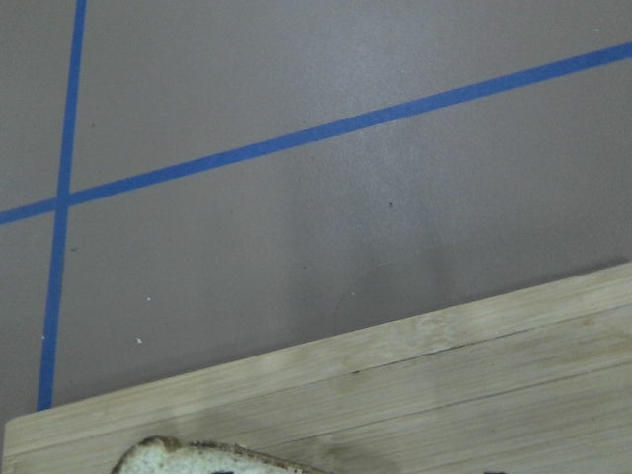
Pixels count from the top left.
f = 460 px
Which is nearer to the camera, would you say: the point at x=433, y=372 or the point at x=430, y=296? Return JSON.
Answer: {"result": "point at x=433, y=372"}
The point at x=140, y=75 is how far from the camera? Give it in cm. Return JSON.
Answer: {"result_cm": 32.9}
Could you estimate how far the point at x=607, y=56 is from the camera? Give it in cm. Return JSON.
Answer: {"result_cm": 26.1}
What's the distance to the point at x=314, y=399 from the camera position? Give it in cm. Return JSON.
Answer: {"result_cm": 20.5}
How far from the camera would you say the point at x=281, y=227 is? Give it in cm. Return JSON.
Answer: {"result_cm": 26.1}
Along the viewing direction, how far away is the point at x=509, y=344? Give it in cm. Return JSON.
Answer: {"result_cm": 19.7}
